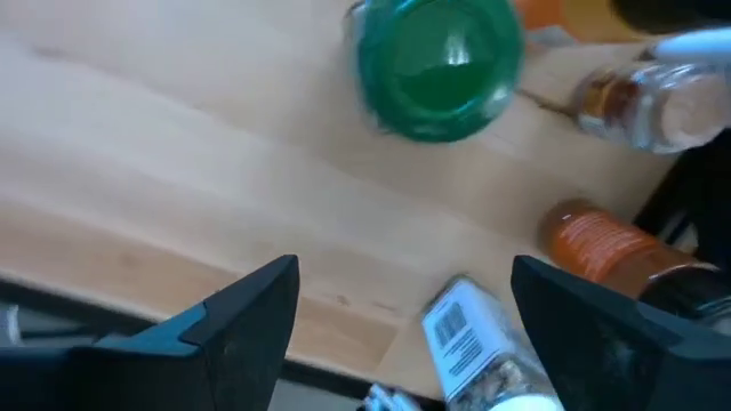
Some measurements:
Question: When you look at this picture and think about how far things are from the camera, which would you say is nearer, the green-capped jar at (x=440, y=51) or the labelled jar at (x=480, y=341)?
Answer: the green-capped jar

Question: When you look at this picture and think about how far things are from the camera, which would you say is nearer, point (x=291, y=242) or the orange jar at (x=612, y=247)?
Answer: the orange jar at (x=612, y=247)

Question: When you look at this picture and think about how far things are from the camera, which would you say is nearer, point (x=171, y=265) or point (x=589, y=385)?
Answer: point (x=589, y=385)

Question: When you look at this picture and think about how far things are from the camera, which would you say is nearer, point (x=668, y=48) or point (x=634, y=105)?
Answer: point (x=634, y=105)

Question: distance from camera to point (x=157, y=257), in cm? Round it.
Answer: around 22 centimetres

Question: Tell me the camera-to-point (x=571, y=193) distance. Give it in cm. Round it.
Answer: around 23 centimetres

